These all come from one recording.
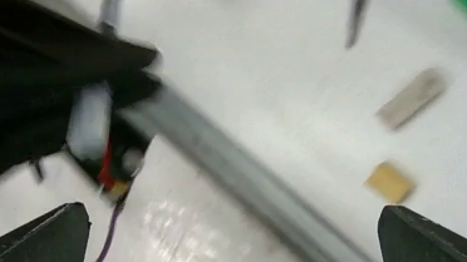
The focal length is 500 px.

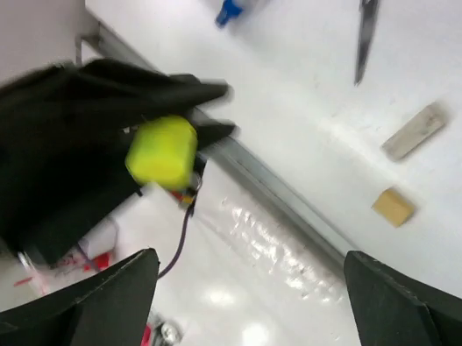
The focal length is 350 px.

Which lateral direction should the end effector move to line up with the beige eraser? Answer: right
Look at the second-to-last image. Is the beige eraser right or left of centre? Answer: right
